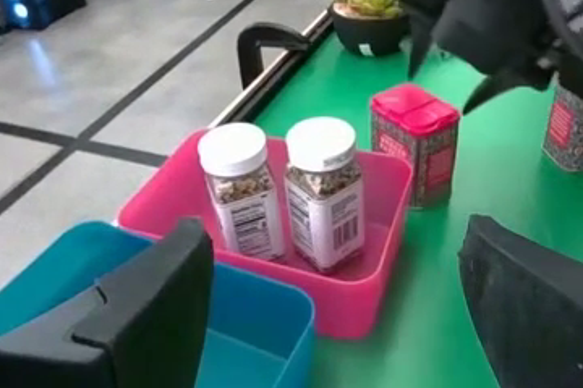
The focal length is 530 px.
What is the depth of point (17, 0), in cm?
335.7
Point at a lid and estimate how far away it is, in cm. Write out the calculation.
Pixel: (319, 138)
Edge pixels: (287, 144), (355, 144)
Apparent size = 355 - 287 = 68 px
Physical size ≈ 4.6 cm
Distance = focal length * physical size / apparent size = 530 * 4.6 / 68 = 35.9 cm
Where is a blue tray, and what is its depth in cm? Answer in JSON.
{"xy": [251, 383], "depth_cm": 33.3}
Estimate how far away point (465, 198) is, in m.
0.455
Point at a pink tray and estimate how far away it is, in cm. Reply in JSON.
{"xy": [172, 198], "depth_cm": 42.0}
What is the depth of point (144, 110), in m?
2.421
